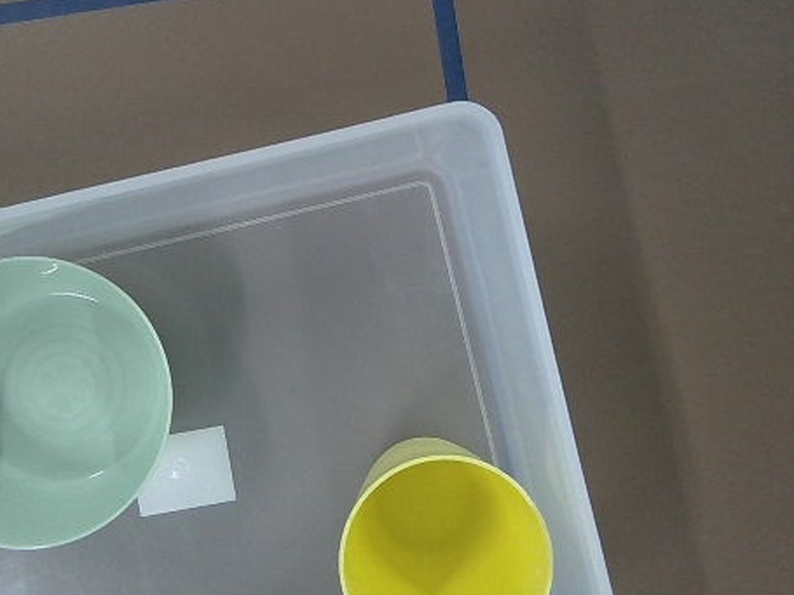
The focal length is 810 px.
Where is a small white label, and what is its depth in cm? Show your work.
Location: (187, 473)
Edge pixels: (176, 435), (189, 509)
Size in the image = sqrt((189 - 176)**2 + (509 - 435)**2) = 75 px
Real size ~ 3.4 cm
Distance from the camera = focal length * real size / size in the image = 810 * 3.4 / 75 = 36.7 cm
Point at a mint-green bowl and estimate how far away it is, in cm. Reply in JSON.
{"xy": [27, 400], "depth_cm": 37.5}
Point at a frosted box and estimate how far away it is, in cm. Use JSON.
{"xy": [517, 264], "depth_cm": 28.4}
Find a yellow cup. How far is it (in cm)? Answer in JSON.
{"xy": [447, 564], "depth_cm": 34.9}
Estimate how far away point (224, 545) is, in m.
0.37
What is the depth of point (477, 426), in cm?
37.6
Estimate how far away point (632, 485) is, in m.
0.38
